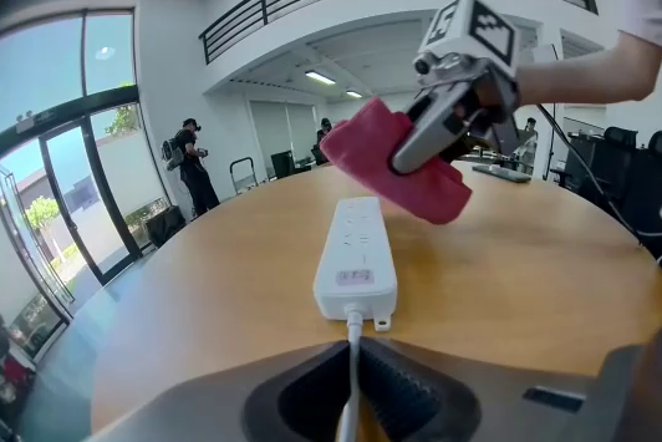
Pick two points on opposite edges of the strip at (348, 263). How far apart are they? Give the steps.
Physical size: about 5.4 cm
Edges: (319, 263), (393, 263)
Size in the image = 393 - 319 = 74 px
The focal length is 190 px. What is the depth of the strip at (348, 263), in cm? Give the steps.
Depth = focal length * physical size / size in the image = 190 * 5.4 / 74 = 13.9 cm
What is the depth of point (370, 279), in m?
0.125
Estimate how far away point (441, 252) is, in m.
0.184
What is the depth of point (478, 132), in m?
0.150
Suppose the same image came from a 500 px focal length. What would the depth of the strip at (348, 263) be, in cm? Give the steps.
Depth = focal length * physical size / size in the image = 500 * 5.4 / 74 = 36.5 cm
